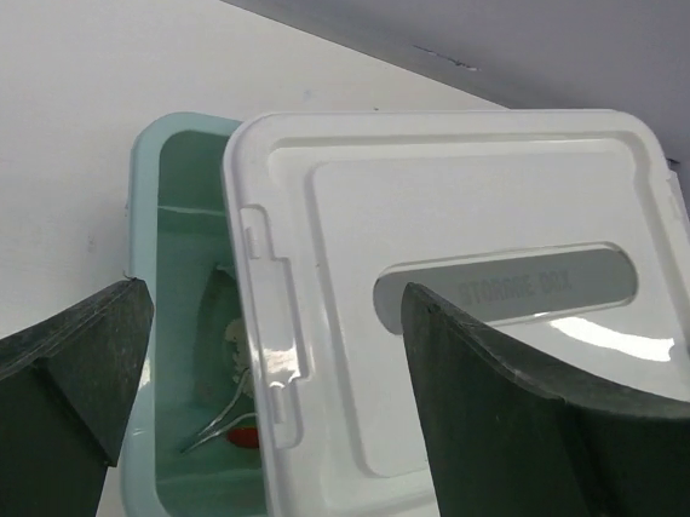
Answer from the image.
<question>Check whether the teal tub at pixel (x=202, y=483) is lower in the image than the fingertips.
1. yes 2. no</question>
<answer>1.</answer>
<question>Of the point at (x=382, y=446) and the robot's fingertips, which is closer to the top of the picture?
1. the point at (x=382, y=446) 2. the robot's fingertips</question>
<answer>2.</answer>
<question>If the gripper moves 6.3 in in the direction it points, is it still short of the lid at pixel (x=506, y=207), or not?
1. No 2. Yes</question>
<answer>1.</answer>
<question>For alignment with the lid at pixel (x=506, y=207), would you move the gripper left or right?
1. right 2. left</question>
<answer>1.</answer>
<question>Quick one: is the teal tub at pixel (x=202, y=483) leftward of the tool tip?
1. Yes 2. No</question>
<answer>1.</answer>
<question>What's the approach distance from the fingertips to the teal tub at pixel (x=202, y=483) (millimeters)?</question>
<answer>12 mm.</answer>
